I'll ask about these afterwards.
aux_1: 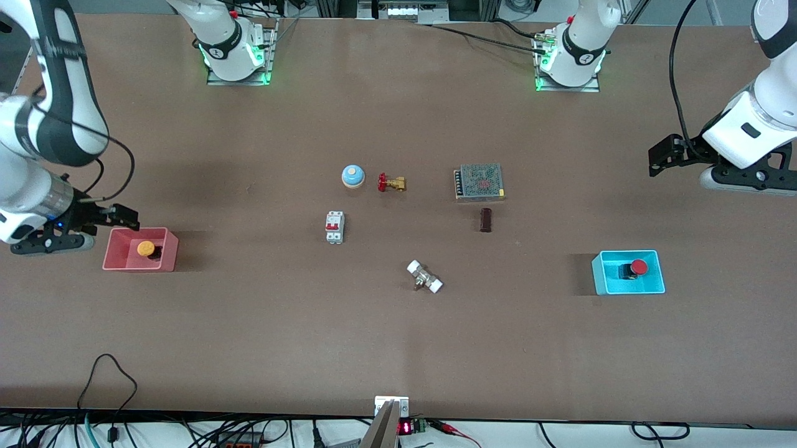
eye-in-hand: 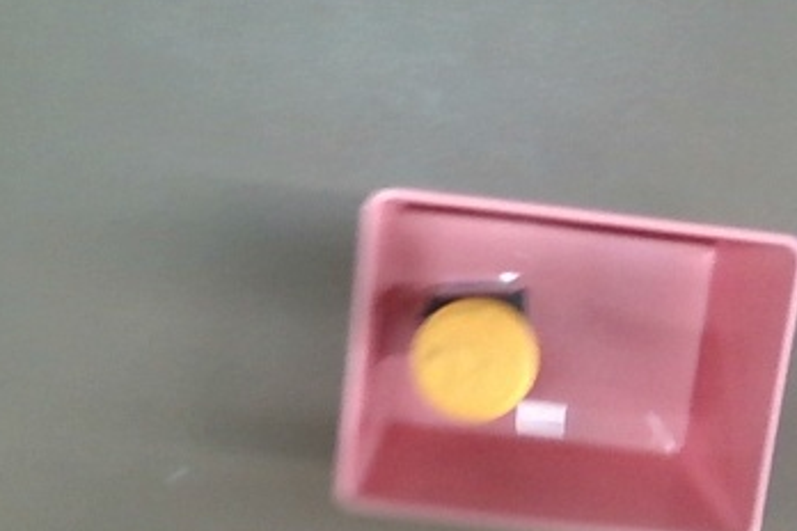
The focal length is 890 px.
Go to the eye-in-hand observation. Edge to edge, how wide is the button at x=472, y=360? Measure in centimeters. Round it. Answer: 4 centimetres
